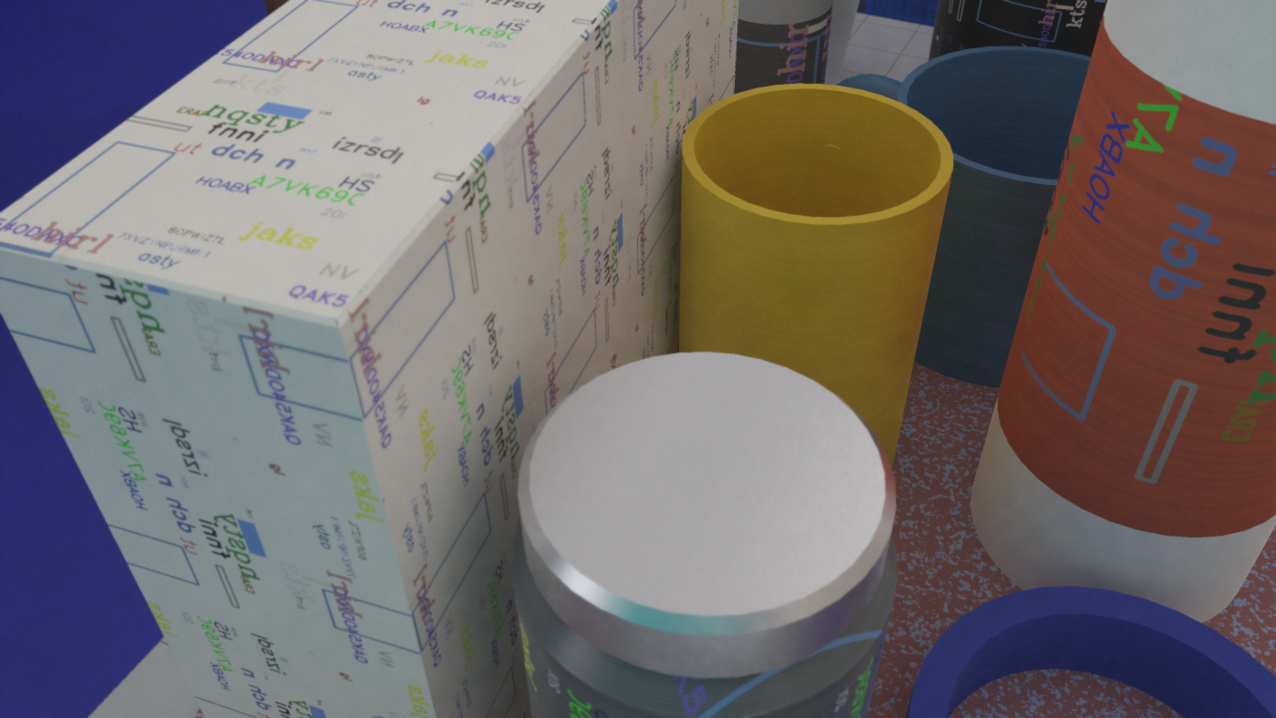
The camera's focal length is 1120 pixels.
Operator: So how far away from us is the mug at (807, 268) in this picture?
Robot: It's 263 mm away.
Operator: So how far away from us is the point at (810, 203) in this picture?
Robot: It's 327 mm away.
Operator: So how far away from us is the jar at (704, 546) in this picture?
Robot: It's 171 mm away.
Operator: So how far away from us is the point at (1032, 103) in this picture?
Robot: It's 390 mm away.
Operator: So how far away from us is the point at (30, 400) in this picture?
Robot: It's 1258 mm away.
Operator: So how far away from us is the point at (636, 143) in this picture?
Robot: It's 250 mm away.
